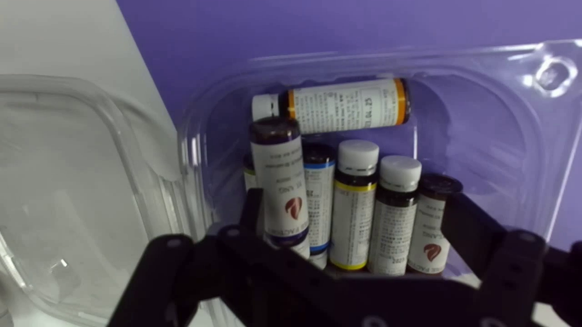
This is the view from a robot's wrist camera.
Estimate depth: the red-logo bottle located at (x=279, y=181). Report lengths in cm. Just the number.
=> 15
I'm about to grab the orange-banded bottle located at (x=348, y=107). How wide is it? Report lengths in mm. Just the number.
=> 23
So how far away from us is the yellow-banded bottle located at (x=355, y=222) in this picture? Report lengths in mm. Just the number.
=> 185
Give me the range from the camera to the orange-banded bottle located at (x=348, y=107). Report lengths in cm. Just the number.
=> 16
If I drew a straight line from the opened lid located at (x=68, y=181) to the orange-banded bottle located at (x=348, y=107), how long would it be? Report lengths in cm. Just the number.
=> 18
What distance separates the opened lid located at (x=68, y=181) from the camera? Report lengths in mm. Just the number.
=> 213
